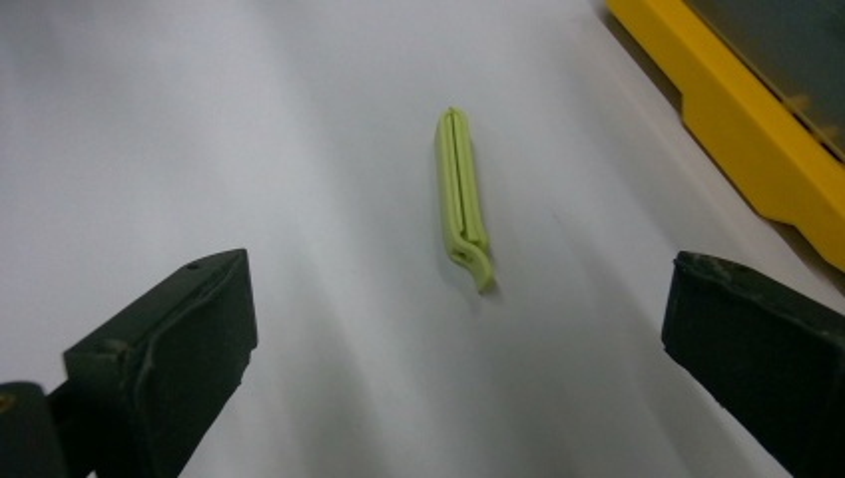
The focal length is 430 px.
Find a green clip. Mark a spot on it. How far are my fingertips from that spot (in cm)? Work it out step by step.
Where the fingertips would meet: pixel (456, 263), depth ~ 11.2 cm
Green clip: pixel (461, 198), depth ~ 14.2 cm
Ahead = object depth - fingertip depth = 14.2 - 11.2 = 3.0 cm
Right of the fingertips ~ 0.4 cm
Down from the fingertips ~ -2.0 cm
Straight-line distance = sqrt(ahead**2 + right**2 + down**2) = sqrt(3.0**2 + 0.4**2 + (-2.0)**2) = 3.6 cm
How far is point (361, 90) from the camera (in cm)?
17.2
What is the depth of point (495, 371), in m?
0.131
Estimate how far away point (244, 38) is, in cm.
17.6
